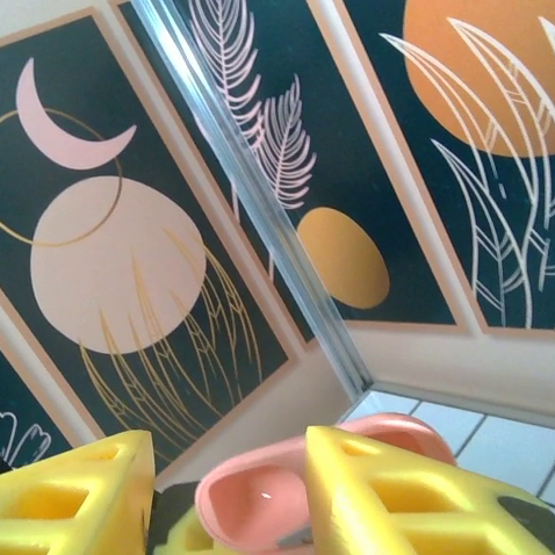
Distance between end-effector fingertips and the coral-pink charging case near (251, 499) in cm?
Answer:
2.8
